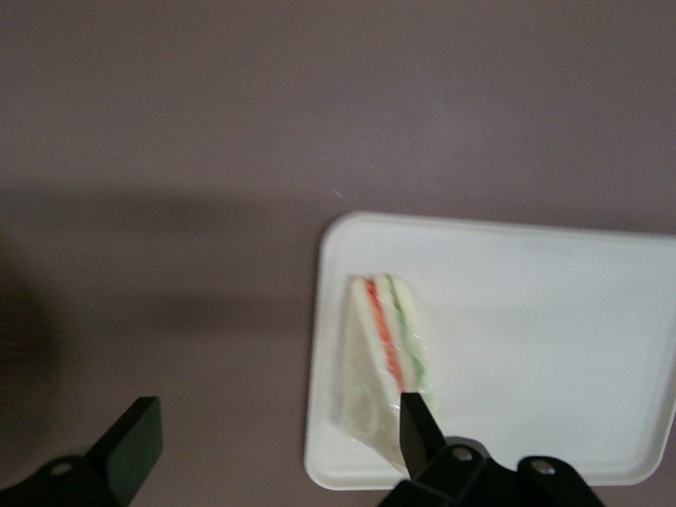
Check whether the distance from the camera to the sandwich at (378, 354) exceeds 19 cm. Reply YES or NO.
YES

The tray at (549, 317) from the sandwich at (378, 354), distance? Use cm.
17.1 cm

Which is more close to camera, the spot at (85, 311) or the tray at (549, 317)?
the spot at (85, 311)

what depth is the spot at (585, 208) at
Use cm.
37.3 cm

